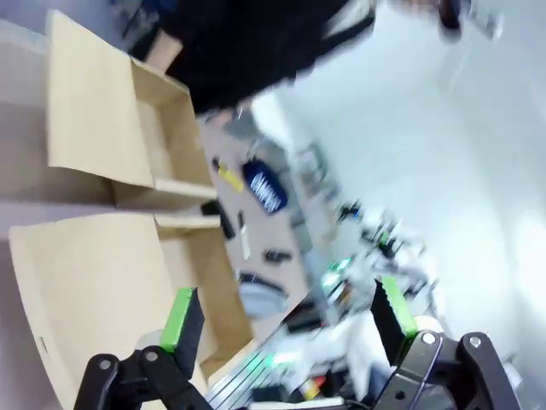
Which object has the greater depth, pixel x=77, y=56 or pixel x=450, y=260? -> Pixel x=450, y=260 is more distant.
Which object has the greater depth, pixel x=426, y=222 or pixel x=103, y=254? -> Pixel x=426, y=222 is more distant.
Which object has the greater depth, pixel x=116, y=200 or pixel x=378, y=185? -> Pixel x=378, y=185 is more distant.
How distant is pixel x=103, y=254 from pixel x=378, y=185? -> 10.3 ft or so.
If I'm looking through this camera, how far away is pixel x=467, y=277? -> About 9.1 ft from the camera.
